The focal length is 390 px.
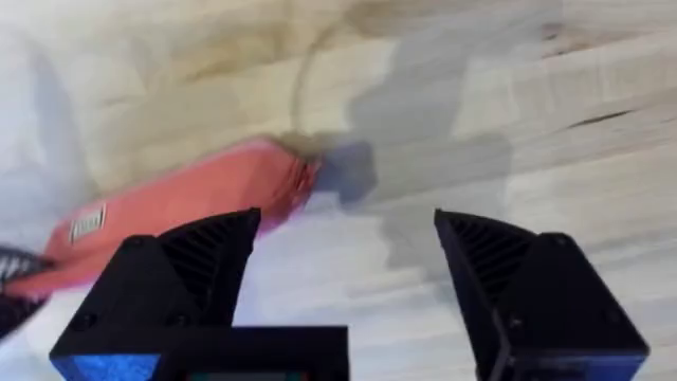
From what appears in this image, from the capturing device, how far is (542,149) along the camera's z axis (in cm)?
33.1

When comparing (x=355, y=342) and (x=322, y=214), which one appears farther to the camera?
(x=355, y=342)

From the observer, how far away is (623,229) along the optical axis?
1.135ft

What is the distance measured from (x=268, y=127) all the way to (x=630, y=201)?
324 mm

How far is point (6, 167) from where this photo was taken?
0.353 meters

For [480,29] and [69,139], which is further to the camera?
[69,139]

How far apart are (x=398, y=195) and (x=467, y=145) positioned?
7.3cm

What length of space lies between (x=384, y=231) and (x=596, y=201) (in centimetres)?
18.8

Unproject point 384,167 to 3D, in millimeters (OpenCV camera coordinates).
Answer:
(36, -15, 339)

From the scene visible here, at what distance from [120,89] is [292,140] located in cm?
15.4

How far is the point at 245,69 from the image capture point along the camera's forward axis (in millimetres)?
323

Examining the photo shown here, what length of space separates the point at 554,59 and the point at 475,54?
2.52 inches

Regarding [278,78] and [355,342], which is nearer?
[278,78]

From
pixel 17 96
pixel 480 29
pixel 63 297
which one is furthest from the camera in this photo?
pixel 63 297

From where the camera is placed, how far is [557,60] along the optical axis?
313mm

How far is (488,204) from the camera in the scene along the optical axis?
0.345 metres

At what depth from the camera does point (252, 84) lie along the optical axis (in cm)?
32.6

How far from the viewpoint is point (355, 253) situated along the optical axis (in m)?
0.360

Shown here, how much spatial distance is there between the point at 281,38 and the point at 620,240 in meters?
0.347

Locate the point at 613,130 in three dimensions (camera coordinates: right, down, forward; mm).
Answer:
(227, -46, 325)

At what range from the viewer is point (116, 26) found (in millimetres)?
319

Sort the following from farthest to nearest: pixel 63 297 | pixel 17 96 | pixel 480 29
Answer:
pixel 63 297
pixel 17 96
pixel 480 29

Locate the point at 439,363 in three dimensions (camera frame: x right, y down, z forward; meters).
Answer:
(0.096, 0.178, 0.386)
